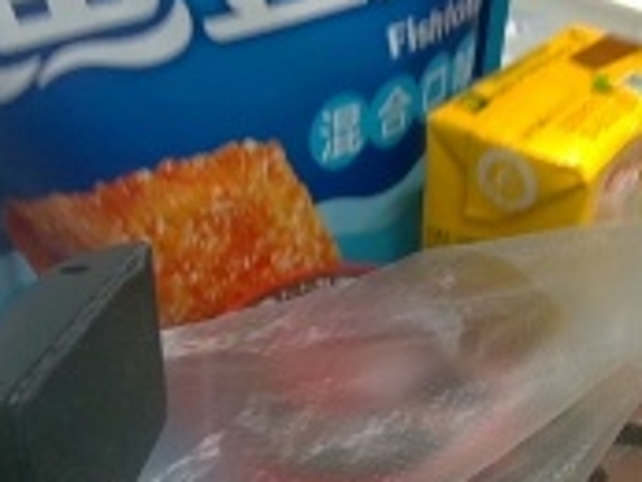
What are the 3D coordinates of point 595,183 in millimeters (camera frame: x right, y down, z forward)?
(56, -12, 161)

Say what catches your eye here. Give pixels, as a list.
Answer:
- red packet [346, 402]

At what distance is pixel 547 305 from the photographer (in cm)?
17.2

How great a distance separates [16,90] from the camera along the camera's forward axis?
15.9cm

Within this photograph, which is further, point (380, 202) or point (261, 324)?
point (380, 202)

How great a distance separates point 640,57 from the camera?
195mm

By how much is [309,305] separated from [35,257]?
0.061 m

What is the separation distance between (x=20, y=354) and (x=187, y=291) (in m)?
0.103

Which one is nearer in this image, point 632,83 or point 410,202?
point 632,83

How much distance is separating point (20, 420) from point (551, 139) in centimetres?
12.5

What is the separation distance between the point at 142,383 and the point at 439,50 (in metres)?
0.125

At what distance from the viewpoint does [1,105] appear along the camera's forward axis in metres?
0.160

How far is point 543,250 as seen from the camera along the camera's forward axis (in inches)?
6.85

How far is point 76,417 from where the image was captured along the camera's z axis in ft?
0.275

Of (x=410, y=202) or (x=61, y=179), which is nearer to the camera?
(x=61, y=179)

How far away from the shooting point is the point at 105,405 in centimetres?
9.1

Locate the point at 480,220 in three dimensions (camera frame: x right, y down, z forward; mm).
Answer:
(36, -4, 182)

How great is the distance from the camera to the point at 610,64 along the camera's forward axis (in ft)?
0.628
